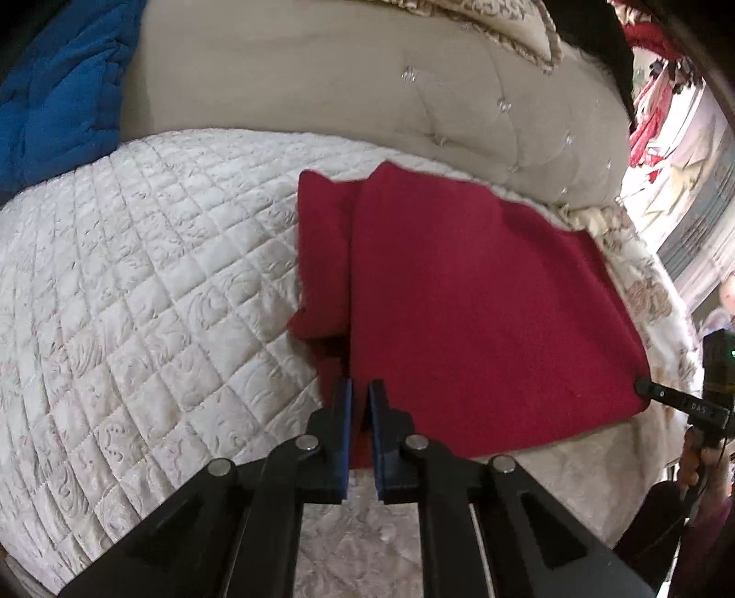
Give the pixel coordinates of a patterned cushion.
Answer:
[500, 27]

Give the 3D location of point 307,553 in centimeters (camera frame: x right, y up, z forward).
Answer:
(-2.4, -11.7, 9.9)

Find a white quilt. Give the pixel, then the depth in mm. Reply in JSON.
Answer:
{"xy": [137, 285], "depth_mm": 159}

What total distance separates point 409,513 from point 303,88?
0.481m

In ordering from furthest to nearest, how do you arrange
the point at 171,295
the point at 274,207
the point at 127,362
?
1. the point at 274,207
2. the point at 171,295
3. the point at 127,362

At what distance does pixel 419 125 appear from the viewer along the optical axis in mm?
349

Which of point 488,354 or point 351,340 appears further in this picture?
point 488,354

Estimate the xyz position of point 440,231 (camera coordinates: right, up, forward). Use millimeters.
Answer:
(66, 64, 205)

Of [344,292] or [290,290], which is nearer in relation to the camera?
[344,292]

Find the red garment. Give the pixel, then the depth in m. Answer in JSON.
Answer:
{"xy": [483, 299], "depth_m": 0.190}

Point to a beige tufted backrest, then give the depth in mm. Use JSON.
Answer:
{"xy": [348, 92], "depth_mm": 312}

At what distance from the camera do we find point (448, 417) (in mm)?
141

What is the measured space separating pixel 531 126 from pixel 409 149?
22.5 centimetres

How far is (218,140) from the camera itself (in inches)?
11.69

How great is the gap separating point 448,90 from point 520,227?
243 millimetres

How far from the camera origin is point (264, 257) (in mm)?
200

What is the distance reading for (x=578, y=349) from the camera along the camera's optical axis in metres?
0.195

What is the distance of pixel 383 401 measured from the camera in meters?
0.101

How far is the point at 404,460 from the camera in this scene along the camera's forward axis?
74 mm

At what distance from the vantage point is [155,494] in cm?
9.5

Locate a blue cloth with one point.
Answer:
(64, 92)

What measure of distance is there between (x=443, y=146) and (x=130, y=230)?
1.456 feet
